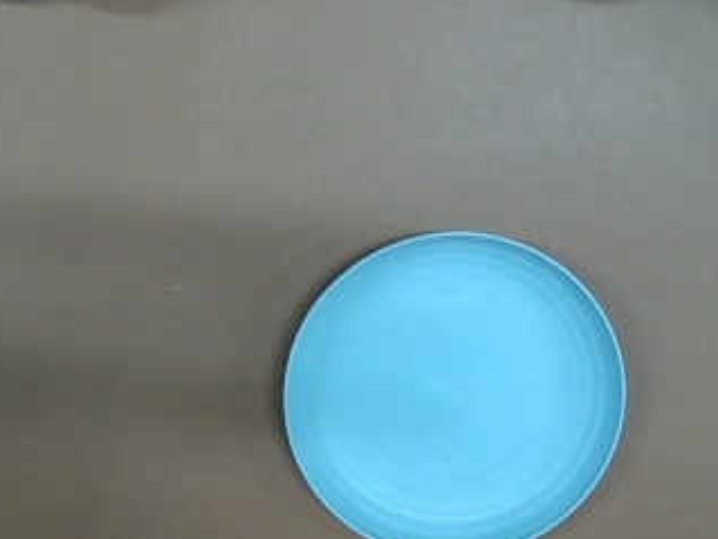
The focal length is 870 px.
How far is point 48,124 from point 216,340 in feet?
0.514

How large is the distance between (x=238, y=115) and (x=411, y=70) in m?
0.101

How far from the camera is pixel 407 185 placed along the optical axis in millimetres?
513

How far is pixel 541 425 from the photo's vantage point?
20.65 inches

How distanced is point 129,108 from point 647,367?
1.121 ft

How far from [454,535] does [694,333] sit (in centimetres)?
19.2

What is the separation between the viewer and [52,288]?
52.6 cm

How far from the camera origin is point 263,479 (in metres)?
0.538

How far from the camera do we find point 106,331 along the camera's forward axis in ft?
1.733

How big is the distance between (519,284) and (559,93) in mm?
110

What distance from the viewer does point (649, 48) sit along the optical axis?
19.69 inches

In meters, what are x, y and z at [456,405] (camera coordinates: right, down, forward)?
(0.060, 0.083, 0.525)

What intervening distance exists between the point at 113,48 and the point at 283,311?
176 millimetres

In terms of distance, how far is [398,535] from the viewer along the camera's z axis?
52.9 centimetres

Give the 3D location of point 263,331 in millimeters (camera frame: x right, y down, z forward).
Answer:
(-58, 38, 526)

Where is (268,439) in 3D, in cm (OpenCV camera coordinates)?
(-5.7, 10.6, 53.4)

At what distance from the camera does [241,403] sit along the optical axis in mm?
532

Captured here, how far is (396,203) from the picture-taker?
1.688 ft
